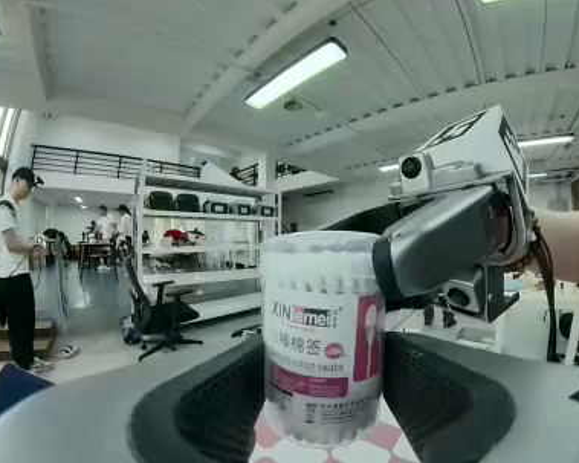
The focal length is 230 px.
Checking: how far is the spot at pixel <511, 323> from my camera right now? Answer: 3.5 ft
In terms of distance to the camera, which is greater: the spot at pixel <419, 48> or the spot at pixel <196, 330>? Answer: the spot at pixel <196, 330>
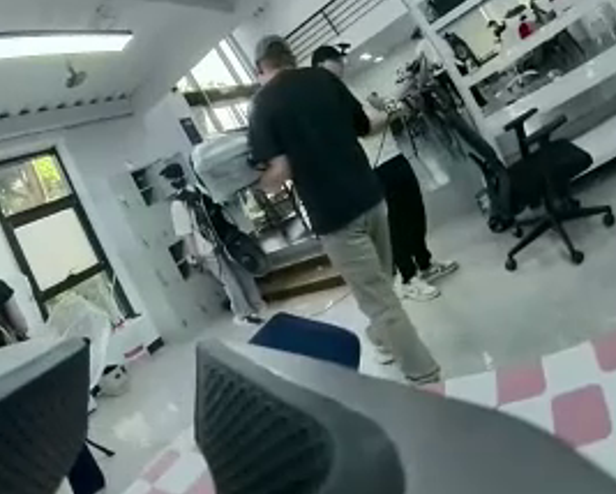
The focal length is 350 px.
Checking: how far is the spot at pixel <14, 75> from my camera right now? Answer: 6.3 ft
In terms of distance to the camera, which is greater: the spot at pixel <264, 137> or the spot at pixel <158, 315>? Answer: the spot at pixel <158, 315>
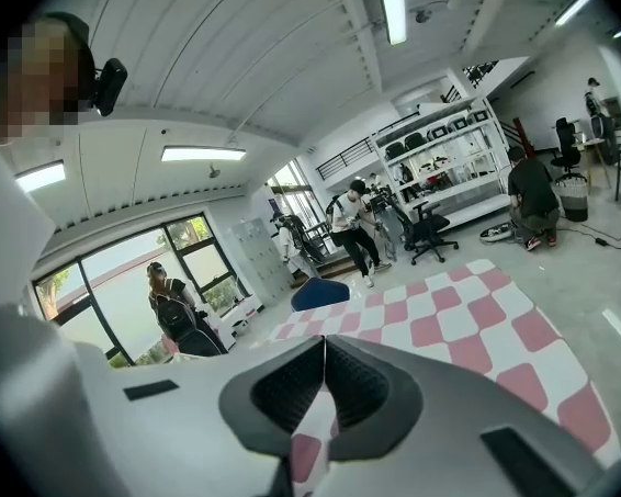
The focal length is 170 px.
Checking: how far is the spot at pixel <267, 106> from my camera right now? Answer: 6.4 ft
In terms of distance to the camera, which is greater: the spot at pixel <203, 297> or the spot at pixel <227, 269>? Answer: the spot at pixel <227, 269>
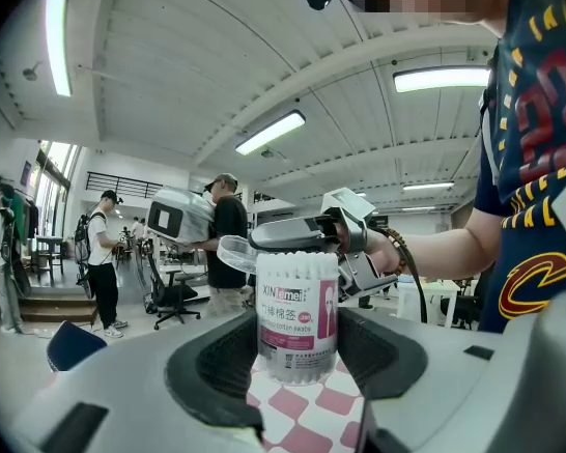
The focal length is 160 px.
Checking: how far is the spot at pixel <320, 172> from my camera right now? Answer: 11.3 ft
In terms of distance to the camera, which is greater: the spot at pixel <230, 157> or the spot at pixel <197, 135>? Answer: the spot at pixel <230, 157>
